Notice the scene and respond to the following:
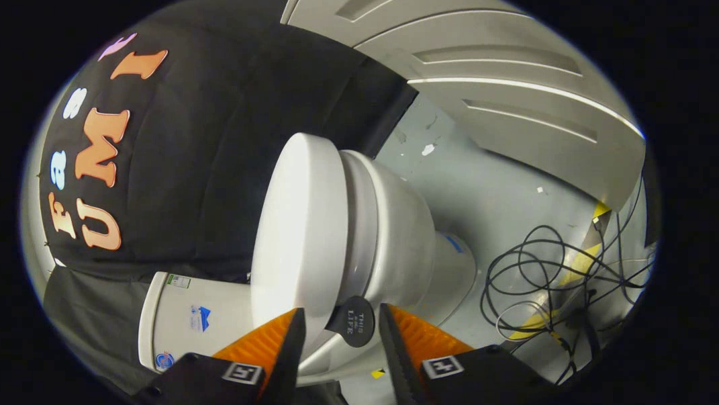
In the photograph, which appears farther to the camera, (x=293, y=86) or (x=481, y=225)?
(x=293, y=86)

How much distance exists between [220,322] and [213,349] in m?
0.093

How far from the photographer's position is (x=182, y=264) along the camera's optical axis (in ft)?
3.074

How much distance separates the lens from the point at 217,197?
0.884 metres

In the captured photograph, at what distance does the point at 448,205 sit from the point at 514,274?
0.326 m

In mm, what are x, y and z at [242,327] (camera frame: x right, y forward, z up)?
(-291, 409, -356)

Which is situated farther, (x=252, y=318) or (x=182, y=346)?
(x=252, y=318)

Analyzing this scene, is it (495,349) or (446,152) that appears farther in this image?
(446,152)

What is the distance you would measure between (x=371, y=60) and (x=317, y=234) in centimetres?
106.8

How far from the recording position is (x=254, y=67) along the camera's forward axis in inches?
25.93

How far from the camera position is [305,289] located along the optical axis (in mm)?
150

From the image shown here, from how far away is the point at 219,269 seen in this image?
1.096 meters

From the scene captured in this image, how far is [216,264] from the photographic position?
106.8cm

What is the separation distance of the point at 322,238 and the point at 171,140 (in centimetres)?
95.6

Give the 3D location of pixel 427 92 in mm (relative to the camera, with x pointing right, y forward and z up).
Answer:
(144, 387, 264)

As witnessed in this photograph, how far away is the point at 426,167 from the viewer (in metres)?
0.774

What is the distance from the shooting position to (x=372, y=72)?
34.87 inches
